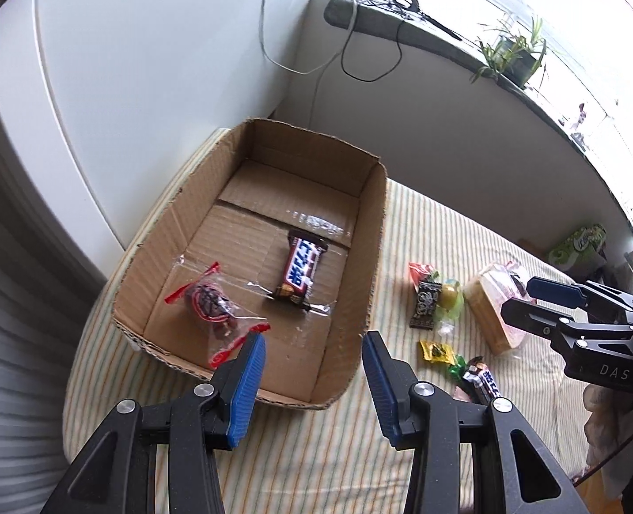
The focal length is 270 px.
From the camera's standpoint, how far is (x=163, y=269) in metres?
0.207

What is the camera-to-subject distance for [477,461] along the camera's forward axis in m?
0.051

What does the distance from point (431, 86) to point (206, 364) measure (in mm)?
709

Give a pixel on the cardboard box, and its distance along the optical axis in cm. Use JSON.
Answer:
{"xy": [372, 257], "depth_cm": 23.0}

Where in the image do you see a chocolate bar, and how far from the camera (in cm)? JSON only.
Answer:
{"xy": [300, 272], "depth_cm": 23.6}

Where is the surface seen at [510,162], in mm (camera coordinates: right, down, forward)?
(568, -283, 607)

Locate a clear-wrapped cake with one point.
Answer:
(210, 304)

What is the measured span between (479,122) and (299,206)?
0.597m

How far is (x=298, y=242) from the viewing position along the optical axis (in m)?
0.255

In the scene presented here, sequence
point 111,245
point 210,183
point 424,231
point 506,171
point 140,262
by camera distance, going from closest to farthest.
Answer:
point 140,262
point 111,245
point 210,183
point 424,231
point 506,171

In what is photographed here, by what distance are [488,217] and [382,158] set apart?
0.436m

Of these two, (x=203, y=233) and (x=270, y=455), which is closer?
(x=270, y=455)

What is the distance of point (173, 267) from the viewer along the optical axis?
8.90 inches

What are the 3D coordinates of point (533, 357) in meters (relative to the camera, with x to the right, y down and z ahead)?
(0.330, 0.147, 0.290)

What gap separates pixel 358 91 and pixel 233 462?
74.5 cm

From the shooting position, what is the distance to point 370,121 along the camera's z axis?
65.1cm

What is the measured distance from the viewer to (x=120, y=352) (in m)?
0.181

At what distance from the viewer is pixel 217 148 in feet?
0.794

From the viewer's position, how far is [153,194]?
25.4 centimetres

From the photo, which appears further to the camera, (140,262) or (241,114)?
(241,114)
